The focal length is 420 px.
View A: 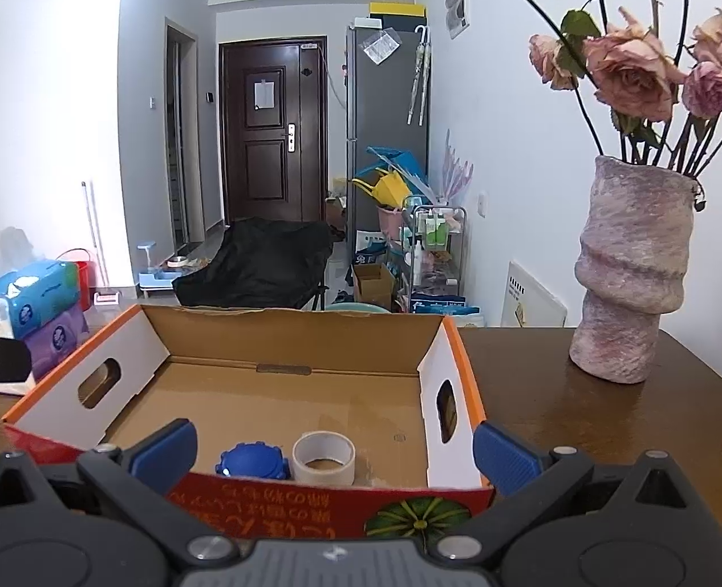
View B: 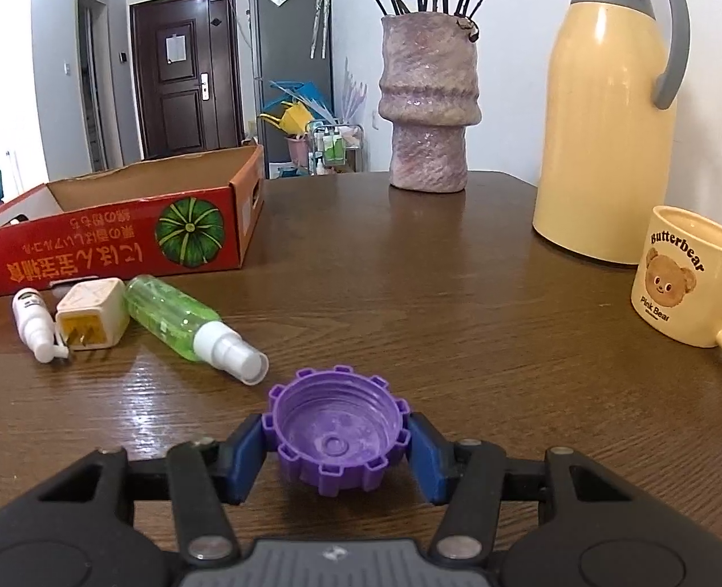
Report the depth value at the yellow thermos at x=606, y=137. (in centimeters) approximately 31.6 cm
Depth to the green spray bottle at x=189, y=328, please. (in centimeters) approximately 21.8 cm
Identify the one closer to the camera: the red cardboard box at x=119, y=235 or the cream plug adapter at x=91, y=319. the cream plug adapter
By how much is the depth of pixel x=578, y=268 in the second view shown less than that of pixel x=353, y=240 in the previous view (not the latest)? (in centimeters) 270.4 cm
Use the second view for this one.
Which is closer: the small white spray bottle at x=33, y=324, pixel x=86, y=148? the small white spray bottle at x=33, y=324
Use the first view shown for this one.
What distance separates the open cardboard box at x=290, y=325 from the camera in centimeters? approximately 42.1 cm
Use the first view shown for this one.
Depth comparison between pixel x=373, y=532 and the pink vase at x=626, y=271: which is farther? the pink vase at x=626, y=271
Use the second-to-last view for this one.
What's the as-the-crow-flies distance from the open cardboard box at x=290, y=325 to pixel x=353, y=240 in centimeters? approximately 266.7 cm
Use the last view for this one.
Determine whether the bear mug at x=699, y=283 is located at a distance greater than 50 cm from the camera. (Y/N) N
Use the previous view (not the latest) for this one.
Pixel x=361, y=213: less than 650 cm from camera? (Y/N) Y
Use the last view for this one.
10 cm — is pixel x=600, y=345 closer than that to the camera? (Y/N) N
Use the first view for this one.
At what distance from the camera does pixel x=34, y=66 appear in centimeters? approximately 195.6 cm
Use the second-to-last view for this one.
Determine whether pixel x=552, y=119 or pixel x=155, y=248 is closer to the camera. pixel x=552, y=119
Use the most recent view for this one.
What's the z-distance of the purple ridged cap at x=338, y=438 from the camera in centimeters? approximately 13.7 cm
